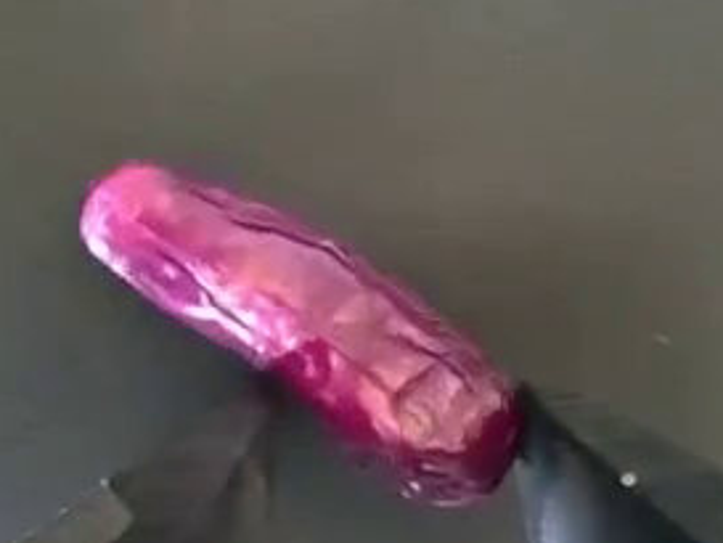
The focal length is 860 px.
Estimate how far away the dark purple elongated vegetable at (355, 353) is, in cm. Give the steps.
Real size ≈ 5.7 cm
Endpoints: (113, 170), (510, 470)
Size in pixels = √((510 - 113)² + (470 - 170)²) = 498 px
Distance = focal length × real size / size in pixels = 860 × 5.7 / 498 = 9.8 cm
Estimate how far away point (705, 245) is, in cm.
12.0
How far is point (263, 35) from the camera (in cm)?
10.6
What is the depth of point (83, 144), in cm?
10.2
